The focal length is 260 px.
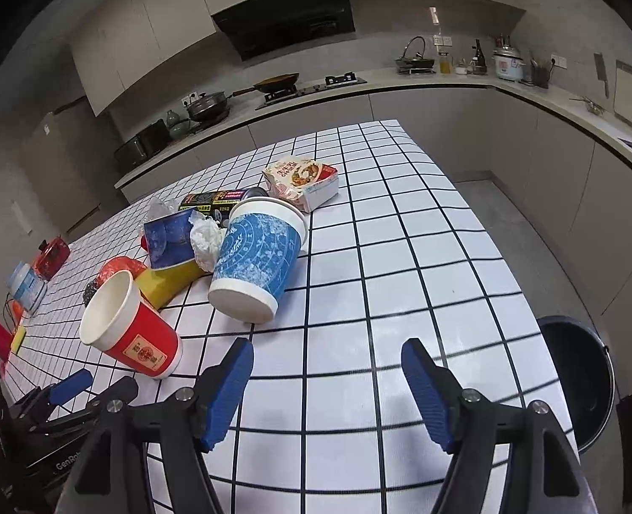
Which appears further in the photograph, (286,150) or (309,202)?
(286,150)

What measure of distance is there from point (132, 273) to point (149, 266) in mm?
67

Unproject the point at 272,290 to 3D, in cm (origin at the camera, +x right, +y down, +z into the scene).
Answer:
(-3.0, 2.3, 17.8)

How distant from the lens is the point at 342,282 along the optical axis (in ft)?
0.689

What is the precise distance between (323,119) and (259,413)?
5.328 feet

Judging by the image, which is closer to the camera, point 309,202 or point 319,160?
point 309,202

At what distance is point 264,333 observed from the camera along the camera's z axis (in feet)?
0.634

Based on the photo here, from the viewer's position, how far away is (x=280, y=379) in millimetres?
162

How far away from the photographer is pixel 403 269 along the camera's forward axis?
0.203 metres

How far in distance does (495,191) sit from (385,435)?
1.992 meters

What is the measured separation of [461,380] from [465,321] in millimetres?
44

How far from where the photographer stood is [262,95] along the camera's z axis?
1814mm

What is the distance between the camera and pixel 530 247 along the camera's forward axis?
112.9 cm

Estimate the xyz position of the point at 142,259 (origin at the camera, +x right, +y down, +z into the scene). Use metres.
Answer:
(-0.279, -0.001, 0.352)

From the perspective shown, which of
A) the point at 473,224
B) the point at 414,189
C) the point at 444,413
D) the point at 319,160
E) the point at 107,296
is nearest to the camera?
the point at 444,413

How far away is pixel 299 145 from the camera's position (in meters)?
0.488

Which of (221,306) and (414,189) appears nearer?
(221,306)

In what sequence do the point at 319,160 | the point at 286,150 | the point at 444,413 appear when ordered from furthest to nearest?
the point at 286,150 > the point at 319,160 > the point at 444,413

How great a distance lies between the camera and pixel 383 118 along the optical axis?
4.687ft

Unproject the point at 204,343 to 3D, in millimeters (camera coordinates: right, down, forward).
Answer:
(-97, 73, 201)

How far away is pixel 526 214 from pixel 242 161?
1.671 m

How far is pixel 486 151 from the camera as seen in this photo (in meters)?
1.488

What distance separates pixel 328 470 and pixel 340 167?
0.361 meters
